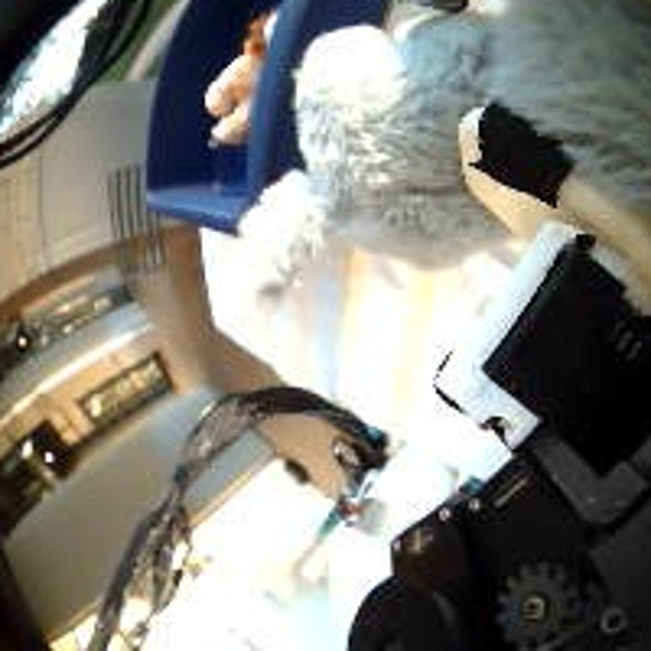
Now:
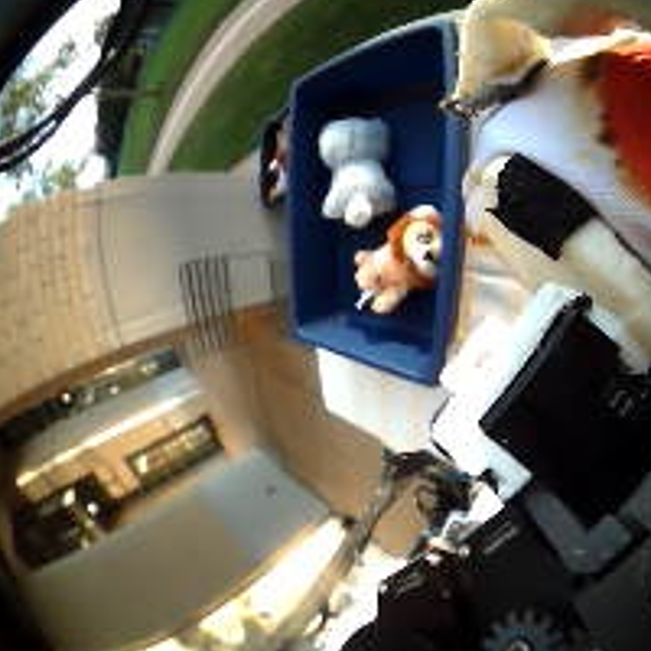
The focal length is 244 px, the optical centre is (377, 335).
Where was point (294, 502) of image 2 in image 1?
[239, 443]
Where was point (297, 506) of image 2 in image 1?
[242, 447]
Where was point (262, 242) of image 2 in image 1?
hidden
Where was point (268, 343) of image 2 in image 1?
hidden
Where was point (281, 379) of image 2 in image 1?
hidden
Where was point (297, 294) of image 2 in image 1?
[150, 150]
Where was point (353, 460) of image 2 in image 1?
hidden
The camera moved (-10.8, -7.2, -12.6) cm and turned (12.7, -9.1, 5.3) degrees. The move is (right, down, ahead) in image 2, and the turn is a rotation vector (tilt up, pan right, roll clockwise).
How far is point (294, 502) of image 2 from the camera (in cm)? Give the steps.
In image 1: (239, 443)
Lens distortion: too large to triangulate
Depth by eye: about 294.8 cm
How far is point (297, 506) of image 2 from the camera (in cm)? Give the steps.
In image 1: (242, 447)
Lens distortion: too large to triangulate
Depth by eye: about 290.3 cm
